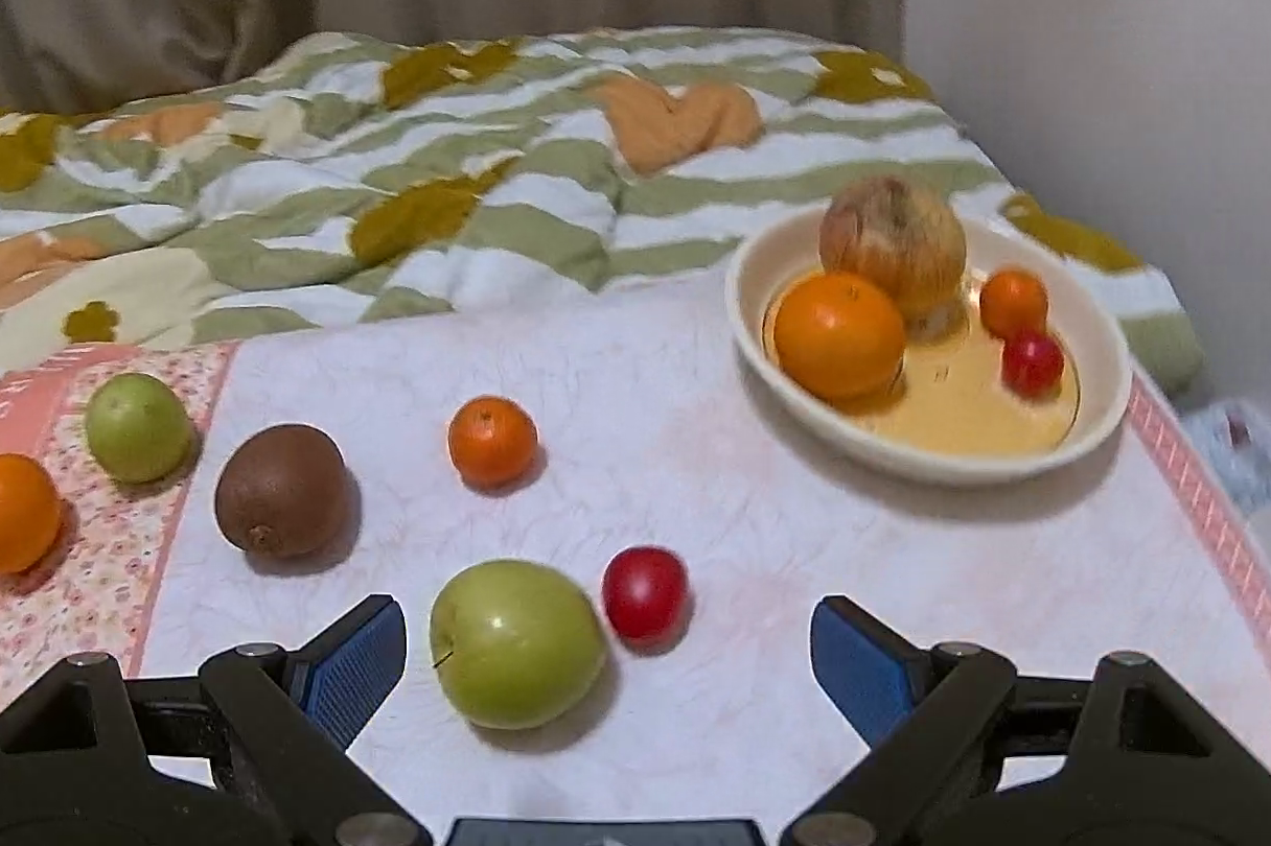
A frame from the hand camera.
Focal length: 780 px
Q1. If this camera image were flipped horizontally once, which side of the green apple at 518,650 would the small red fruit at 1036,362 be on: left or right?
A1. left

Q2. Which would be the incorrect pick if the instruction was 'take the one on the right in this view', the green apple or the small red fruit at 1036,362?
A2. the green apple

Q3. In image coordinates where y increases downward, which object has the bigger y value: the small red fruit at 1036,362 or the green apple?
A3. the green apple

